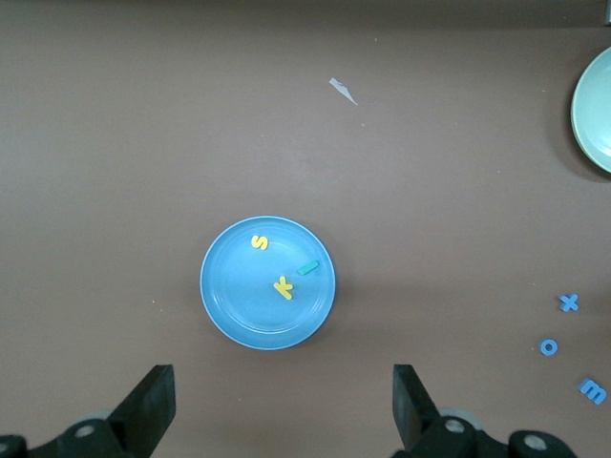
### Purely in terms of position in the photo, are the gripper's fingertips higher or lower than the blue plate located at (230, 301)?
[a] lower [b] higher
[a] lower

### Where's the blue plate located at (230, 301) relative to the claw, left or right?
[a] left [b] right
[a] left

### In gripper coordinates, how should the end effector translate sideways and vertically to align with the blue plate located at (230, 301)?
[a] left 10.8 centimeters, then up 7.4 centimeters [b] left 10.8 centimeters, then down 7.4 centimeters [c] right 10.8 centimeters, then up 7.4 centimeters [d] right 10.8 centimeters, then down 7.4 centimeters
[b] left 10.8 centimeters, then down 7.4 centimeters

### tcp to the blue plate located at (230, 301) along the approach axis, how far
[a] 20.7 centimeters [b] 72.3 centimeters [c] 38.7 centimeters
[c] 38.7 centimeters

